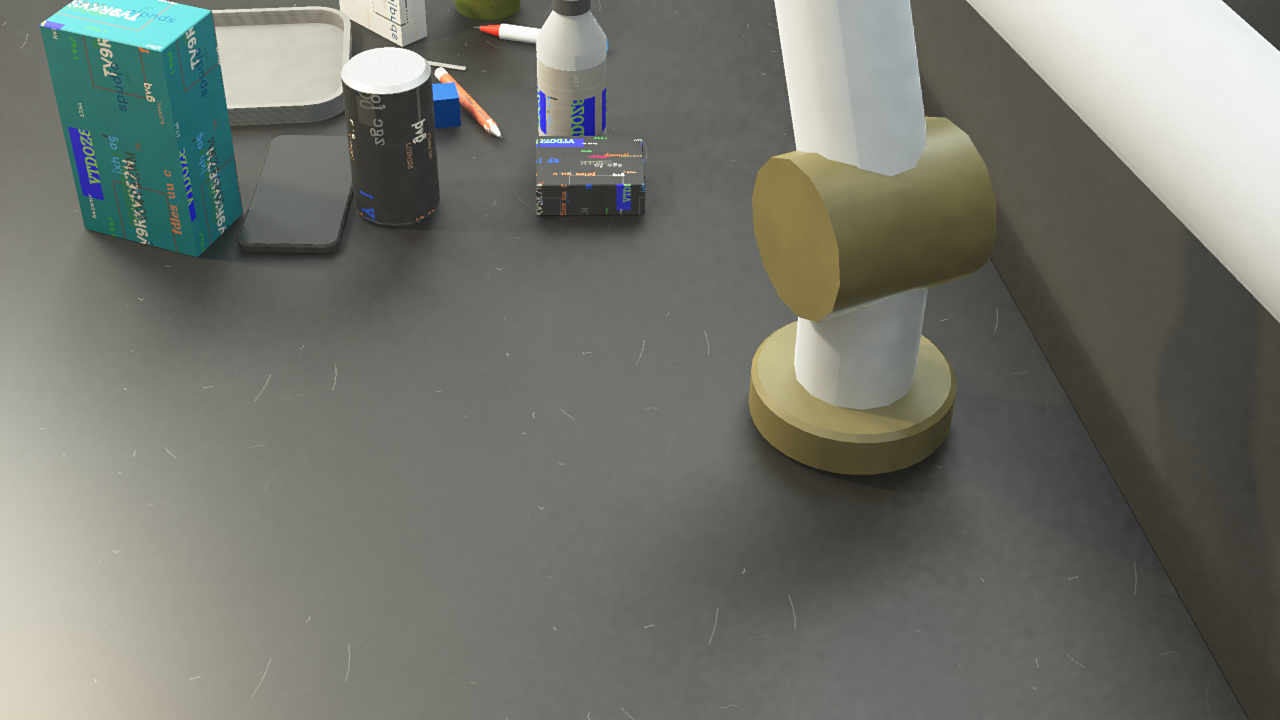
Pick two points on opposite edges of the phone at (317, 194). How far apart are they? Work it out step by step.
Actual span ≈ 7.7 cm
Edge pixels: (253, 193), (352, 195)
Apparent span = √((352 − 253)² + (195 − 193)²) = 99 px
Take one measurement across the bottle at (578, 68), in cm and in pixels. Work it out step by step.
Actual span ≈ 5.5 cm
Edge pixels: (537, 68), (606, 68)
Apparent span = 606 − 537 = 69 px
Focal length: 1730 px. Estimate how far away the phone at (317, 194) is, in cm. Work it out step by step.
Distance = focal length × actual span ÷ apparent span = 1730 × 7.7 ÷ 99 = 134.6 cm
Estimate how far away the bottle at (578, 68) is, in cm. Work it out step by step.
Distance = focal length × actual span ÷ apparent span = 1730 × 5.5 ÷ 69 = 137.9 cm
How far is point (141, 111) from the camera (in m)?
1.223
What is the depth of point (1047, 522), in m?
1.082
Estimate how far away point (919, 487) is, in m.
1.105
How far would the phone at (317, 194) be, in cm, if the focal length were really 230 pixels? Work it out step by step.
Distance = focal length × actual span ÷ apparent span = 230 × 7.7 ÷ 99 = 17.9 cm
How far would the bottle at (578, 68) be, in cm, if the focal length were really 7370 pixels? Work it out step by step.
Distance = focal length × actual span ÷ apparent span = 7370 × 5.5 ÷ 69 = 587.5 cm
